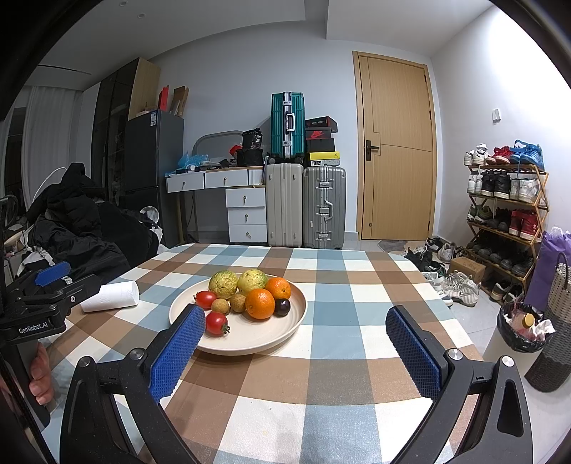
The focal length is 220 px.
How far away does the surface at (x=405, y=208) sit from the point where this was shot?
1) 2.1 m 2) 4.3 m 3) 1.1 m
1) 2.1 m
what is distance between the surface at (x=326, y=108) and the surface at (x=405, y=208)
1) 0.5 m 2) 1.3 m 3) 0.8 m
2) 1.3 m
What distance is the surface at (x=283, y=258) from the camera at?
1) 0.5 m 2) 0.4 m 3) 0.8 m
1) 0.5 m
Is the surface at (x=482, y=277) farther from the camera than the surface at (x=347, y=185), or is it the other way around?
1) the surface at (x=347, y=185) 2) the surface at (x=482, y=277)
1) the surface at (x=347, y=185)
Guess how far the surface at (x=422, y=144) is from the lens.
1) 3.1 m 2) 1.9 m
2) 1.9 m
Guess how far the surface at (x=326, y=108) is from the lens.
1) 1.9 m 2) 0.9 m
1) 1.9 m
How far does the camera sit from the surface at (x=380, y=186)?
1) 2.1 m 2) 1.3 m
1) 2.1 m
